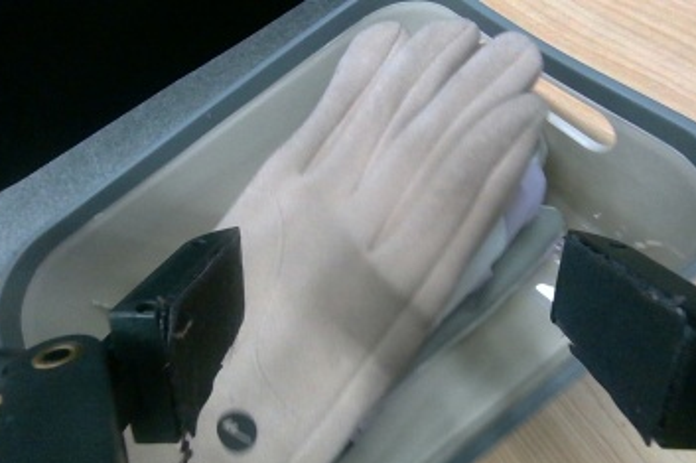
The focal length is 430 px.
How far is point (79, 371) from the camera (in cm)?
5.9
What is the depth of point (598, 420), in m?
0.190
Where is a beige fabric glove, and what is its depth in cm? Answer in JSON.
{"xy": [367, 211], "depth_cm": 13.9}
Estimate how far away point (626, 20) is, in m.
0.276
